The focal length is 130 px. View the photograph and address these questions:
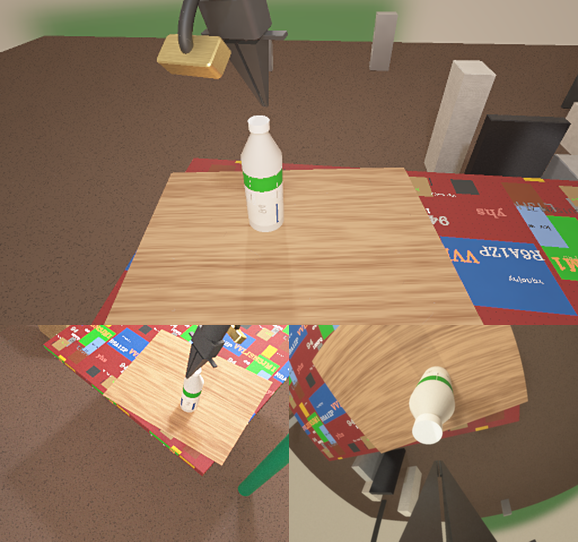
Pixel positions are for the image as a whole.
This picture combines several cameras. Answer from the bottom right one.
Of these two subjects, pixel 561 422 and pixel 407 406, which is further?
pixel 561 422

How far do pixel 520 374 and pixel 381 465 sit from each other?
1.721m

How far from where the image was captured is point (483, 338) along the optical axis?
22.0cm

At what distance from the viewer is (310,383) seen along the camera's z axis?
291 millimetres

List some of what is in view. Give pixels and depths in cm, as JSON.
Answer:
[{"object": "bottle", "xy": [432, 405], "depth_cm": 14.6}]

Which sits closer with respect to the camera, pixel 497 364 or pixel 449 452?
pixel 497 364

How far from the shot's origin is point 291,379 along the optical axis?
0.273m

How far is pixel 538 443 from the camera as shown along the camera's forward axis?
156.7 cm

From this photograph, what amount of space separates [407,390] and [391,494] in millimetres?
1254

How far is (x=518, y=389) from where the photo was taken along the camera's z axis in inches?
11.00

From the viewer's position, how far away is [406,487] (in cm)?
171.7

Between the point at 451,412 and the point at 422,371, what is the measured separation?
0.524 ft

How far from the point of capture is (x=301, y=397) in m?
0.322

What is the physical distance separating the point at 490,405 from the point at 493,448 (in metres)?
1.529

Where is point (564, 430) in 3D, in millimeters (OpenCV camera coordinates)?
(2029, -52, 1374)

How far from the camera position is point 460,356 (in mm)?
251

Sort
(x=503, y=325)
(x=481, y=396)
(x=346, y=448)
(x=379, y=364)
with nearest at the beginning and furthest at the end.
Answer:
(x=503, y=325)
(x=379, y=364)
(x=481, y=396)
(x=346, y=448)

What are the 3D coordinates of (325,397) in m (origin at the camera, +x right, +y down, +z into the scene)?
(-0.347, -0.115, 0.325)
